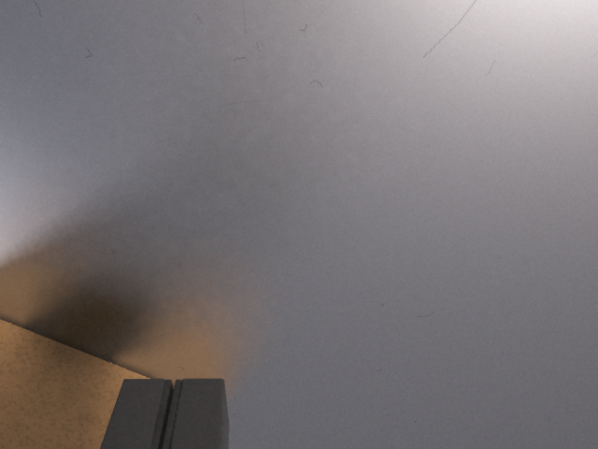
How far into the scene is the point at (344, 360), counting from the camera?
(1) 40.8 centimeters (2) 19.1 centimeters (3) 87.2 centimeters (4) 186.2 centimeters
2

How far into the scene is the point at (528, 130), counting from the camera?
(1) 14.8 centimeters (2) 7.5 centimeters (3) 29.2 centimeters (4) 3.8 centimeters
1

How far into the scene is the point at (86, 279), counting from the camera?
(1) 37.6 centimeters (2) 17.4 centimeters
2

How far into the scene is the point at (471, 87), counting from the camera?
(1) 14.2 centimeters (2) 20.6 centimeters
1

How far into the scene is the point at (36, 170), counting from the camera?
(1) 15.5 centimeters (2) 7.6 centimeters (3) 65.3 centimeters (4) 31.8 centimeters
1

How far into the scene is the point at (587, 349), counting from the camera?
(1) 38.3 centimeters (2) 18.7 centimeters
2

